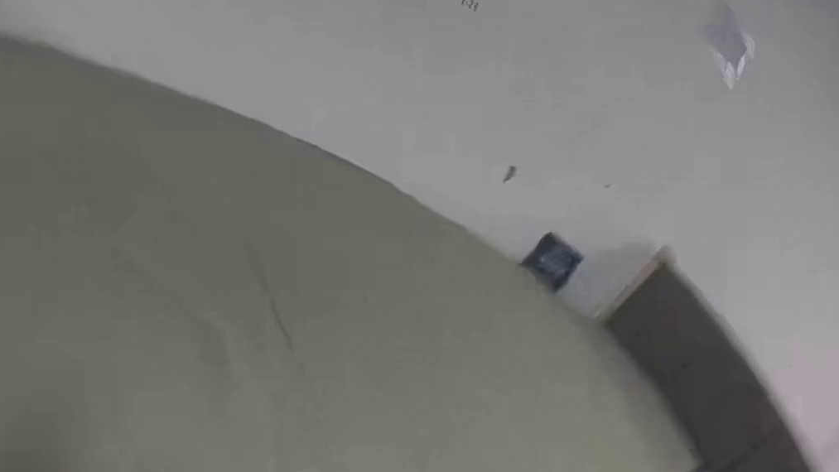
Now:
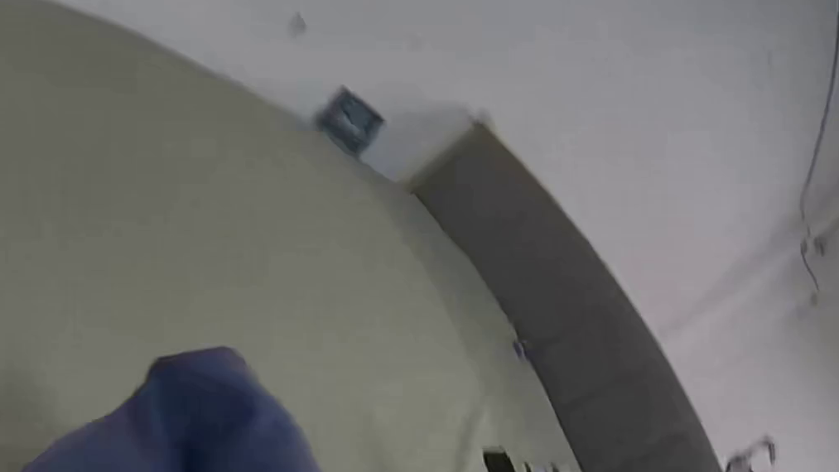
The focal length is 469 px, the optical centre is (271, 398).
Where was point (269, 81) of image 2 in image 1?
[489, 226]
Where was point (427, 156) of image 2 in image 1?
[618, 294]
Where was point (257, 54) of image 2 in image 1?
[480, 201]
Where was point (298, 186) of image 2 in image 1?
[535, 332]
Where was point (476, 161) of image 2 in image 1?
[659, 296]
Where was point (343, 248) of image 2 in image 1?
[574, 388]
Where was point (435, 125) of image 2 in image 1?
[625, 263]
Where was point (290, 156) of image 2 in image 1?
[522, 302]
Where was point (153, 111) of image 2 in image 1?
[433, 264]
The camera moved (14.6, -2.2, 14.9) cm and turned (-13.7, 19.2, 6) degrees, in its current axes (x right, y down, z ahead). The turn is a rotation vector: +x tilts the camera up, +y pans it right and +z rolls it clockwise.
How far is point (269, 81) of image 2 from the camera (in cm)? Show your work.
Same point in image 1: (489, 226)
Lens distortion: too large to triangulate
Depth by eye ~ 93.9 cm
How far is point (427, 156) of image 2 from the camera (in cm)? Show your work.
Same point in image 1: (618, 294)
Lens distortion: too large to triangulate
Depth by eye ~ 120.1 cm
